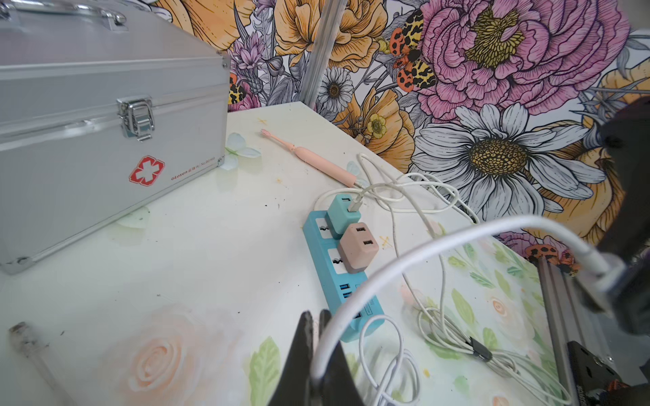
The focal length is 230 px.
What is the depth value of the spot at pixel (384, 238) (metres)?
The spot at pixel (384, 238) is at a depth of 0.402 meters.
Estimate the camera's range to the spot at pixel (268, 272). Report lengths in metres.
The depth of the spot at pixel (268, 272) is 0.286 meters.
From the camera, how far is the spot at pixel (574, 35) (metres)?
From the viewpoint of this photo, the spot at pixel (574, 35) is 0.398 meters away.
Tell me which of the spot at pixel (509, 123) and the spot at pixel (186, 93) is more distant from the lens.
Of the spot at pixel (509, 123) and the spot at pixel (186, 93), the one sitting further away is the spot at pixel (509, 123).
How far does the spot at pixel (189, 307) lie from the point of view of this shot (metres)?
From where the picture was taken, the spot at pixel (189, 307) is about 0.232 meters away.
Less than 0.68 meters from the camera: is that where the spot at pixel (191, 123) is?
yes
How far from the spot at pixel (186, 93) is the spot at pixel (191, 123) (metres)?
The vector from the spot at pixel (191, 123) to the spot at pixel (186, 93) has a length of 0.036 meters.
